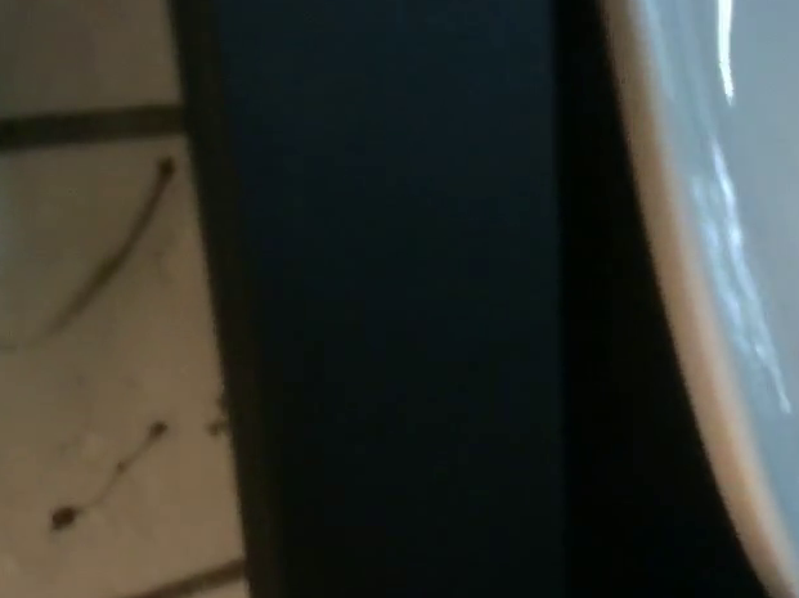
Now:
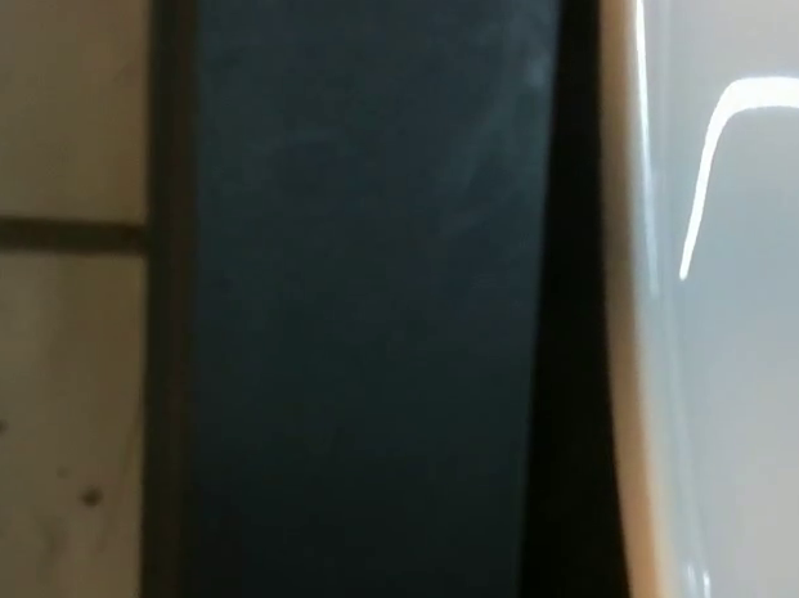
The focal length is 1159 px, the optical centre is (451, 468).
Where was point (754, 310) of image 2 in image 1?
out of view
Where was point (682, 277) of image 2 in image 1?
out of view
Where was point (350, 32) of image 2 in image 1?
out of view
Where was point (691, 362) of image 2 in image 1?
out of view
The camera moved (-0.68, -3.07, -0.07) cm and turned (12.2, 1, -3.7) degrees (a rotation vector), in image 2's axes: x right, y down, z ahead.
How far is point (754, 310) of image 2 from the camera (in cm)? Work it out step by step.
In image 1: out of view, so can't triangulate
Depth by eye ≈ 12.4 cm
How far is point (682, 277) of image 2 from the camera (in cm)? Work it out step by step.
In image 1: out of view, so can't triangulate
Depth by eye ≈ 11.8 cm
